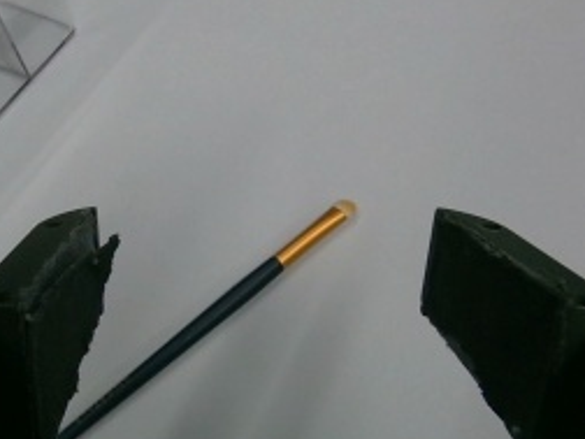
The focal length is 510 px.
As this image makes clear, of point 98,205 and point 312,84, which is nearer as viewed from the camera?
point 98,205

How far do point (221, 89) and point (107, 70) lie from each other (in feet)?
0.202

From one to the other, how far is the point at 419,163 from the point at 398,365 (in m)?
0.093

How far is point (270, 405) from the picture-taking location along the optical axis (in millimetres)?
186

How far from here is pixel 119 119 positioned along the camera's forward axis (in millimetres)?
238

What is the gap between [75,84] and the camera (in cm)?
24.6

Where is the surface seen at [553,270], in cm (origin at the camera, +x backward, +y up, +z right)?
(-8.2, -0.8, 3.9)

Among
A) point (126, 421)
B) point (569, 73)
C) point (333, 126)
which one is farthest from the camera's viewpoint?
point (569, 73)

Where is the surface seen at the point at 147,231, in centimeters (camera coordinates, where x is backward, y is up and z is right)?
(-21.3, -0.5, -6.3)

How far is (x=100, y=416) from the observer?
176 mm

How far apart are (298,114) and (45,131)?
0.124 meters

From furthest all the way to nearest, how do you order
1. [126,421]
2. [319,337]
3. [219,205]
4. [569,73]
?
[569,73] → [219,205] → [319,337] → [126,421]

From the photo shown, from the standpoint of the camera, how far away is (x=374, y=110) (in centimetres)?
25.3

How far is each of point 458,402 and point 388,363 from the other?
0.027 meters

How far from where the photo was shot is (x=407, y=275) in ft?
0.704

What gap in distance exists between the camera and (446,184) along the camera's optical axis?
0.237 metres

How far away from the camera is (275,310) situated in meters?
0.203

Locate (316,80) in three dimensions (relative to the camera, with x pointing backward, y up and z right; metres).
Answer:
(-0.259, 0.071, 0.012)

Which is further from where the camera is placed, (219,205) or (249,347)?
(219,205)

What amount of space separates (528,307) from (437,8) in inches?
9.84

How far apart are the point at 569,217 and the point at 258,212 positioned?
0.437 feet

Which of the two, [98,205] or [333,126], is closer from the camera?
[98,205]

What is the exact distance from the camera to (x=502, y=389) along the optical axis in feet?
0.279
